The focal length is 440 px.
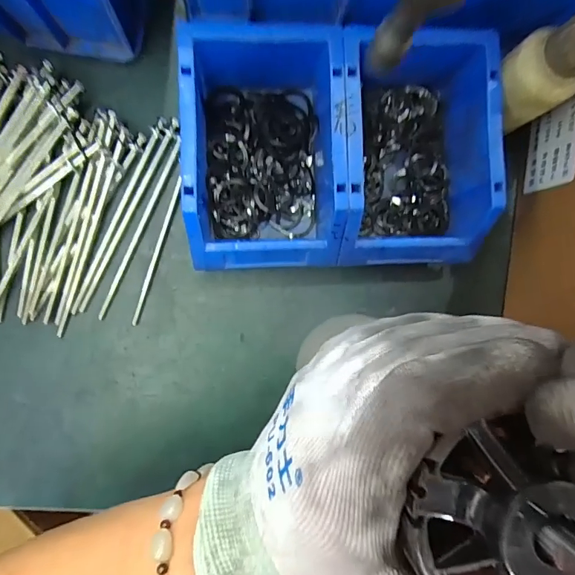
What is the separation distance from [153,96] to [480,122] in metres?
0.245

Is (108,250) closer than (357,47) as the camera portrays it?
No

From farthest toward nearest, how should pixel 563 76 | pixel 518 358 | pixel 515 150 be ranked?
pixel 515 150
pixel 563 76
pixel 518 358

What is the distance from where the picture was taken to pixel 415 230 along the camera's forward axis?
356mm

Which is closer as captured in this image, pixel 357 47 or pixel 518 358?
pixel 518 358

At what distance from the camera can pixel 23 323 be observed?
1.096 feet

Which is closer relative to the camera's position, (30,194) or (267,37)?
(267,37)

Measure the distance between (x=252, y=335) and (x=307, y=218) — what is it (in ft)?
0.344

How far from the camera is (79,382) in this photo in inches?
13.27

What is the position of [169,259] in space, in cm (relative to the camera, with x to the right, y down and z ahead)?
(-9.3, -2.2, 34.9)

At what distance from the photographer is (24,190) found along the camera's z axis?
1.090 feet

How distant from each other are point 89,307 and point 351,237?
20.7 centimetres

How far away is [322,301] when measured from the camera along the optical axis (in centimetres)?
36.1

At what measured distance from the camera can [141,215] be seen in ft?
1.133

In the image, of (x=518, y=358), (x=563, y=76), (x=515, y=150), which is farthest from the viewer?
(x=515, y=150)

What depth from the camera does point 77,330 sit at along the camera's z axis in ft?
1.116

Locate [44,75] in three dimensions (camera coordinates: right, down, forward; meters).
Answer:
(-0.177, -0.154, 0.319)

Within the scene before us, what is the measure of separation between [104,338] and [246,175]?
0.168 metres

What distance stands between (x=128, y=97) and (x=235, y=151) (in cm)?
9.5

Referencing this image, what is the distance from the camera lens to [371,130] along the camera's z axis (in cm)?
35.0

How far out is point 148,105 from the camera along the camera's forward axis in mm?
345

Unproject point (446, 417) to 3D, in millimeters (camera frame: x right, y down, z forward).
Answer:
(43, 35, 120)

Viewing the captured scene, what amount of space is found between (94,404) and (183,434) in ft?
0.234
